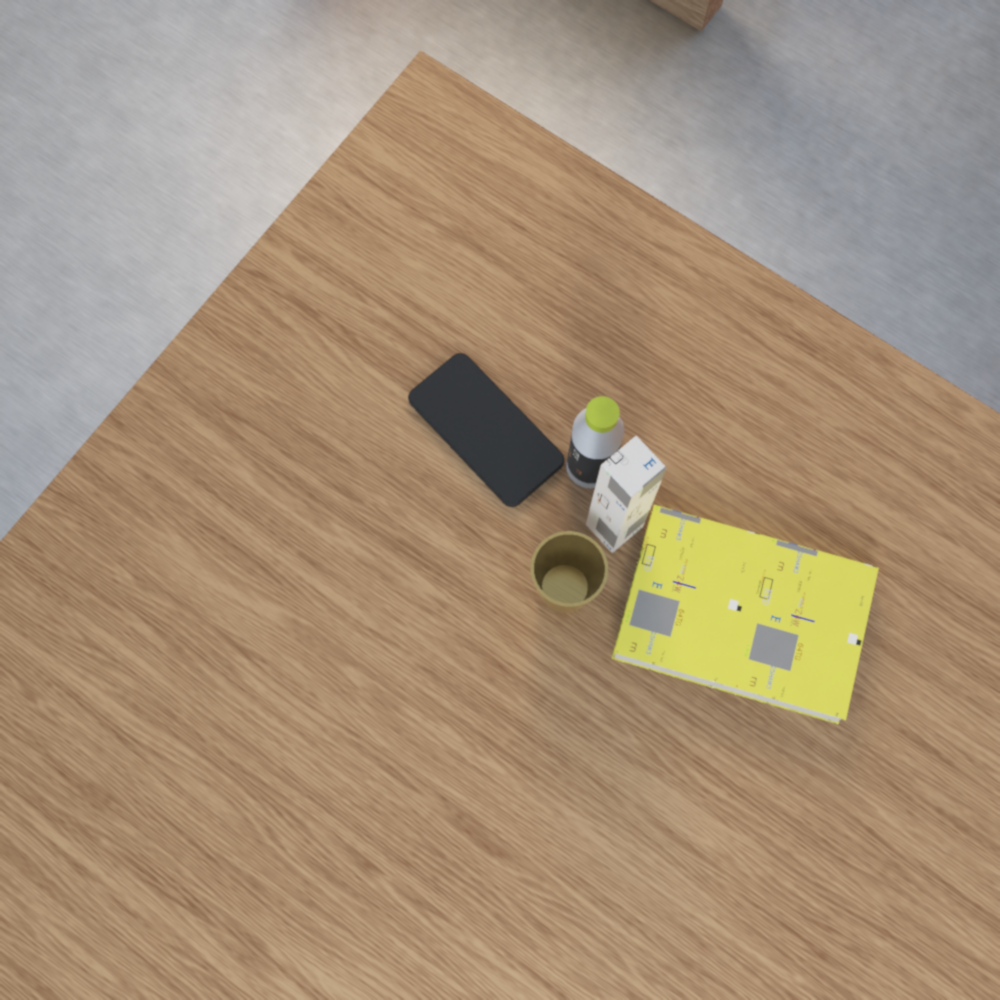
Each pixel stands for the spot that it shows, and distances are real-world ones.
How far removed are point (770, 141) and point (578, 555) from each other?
55.21 inches

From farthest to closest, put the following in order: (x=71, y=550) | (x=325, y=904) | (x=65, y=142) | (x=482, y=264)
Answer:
(x=65, y=142), (x=482, y=264), (x=71, y=550), (x=325, y=904)

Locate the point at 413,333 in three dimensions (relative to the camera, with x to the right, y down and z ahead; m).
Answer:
(-0.088, -0.170, 1.402)

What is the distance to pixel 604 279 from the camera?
4.666 feet

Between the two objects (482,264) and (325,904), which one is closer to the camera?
(325,904)

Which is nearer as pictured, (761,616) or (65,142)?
(761,616)

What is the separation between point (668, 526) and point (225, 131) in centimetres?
146.8

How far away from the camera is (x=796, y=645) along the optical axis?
4.207 ft

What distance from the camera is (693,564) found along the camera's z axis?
1.304m

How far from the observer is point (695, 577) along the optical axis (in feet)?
4.267

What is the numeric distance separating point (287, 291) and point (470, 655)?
16.71 inches

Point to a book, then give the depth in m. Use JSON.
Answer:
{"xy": [747, 614], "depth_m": 1.290}

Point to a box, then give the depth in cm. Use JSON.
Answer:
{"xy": [624, 493], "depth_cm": 116.9}

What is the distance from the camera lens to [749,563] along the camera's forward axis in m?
1.305

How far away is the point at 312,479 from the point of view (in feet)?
4.443

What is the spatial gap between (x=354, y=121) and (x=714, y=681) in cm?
152.1

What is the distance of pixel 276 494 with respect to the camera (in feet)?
4.426

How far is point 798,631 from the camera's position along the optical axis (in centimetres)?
128.6

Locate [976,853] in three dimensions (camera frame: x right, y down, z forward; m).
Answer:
(0.436, 0.324, 1.256)
